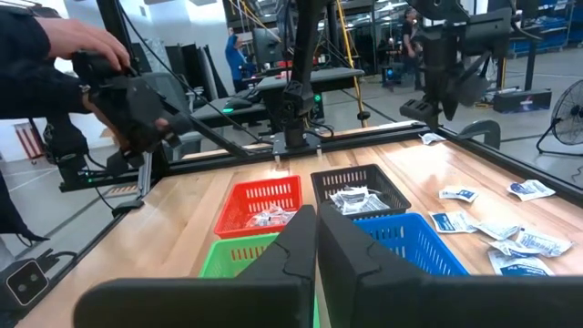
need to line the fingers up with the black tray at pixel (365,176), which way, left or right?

right

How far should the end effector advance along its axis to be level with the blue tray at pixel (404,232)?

18.8 centimeters

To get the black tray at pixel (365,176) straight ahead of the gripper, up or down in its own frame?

down

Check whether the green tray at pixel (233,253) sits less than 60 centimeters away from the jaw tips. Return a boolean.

true

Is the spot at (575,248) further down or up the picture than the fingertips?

down

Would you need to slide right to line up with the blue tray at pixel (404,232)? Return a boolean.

true

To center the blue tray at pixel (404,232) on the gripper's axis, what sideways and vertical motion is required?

right: 11.8 centimeters; down: 13.2 centimeters

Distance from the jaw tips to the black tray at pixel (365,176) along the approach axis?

35.3 centimeters

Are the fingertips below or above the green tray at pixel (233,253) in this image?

above

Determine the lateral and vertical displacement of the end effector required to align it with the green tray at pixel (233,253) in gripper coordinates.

left: 7.5 centimeters; down: 15.9 centimeters

